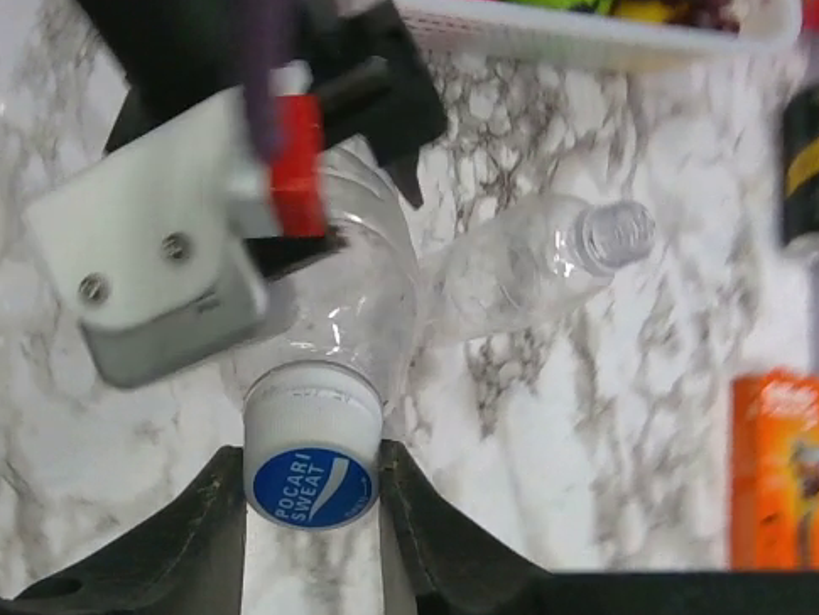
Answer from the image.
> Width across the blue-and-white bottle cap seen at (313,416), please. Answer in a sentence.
To fit around the blue-and-white bottle cap seen at (313,416), the fingers should spread 1.1 inches.
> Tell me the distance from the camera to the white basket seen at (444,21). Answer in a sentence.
From the lens, the white basket seen at (444,21) is about 16.7 inches away.
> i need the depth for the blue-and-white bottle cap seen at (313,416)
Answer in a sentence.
The estimated depth of the blue-and-white bottle cap seen at (313,416) from the camera is 5.3 inches.
